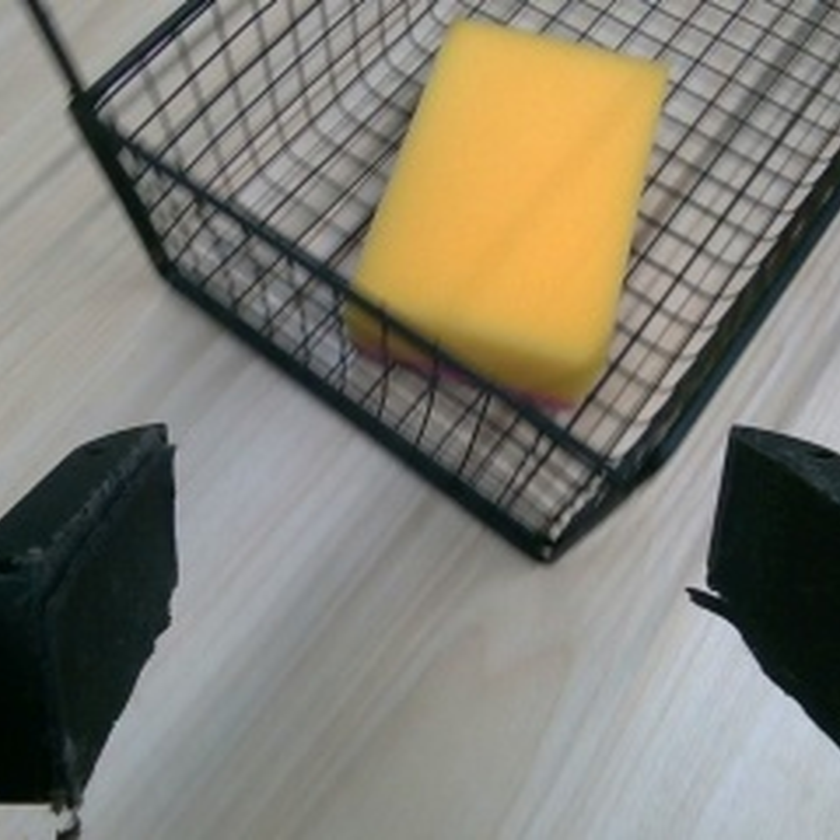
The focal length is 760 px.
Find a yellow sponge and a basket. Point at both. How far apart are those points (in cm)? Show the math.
Yellow sponge: pixel (498, 236), depth ≈ 20.0 cm
Basket: pixel (239, 120), depth ≈ 25.9 cm
Gap in the image plane ≈ 9.6 cm
Depth gap = 25.9 - 20.0 = 5.9 cm
Distance = √(gap in the image plane² + depth gap²) = √(9.6² + 5.9²) = 11.3 cm
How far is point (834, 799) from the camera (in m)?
0.187
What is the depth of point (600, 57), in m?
0.223
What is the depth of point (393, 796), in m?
0.189
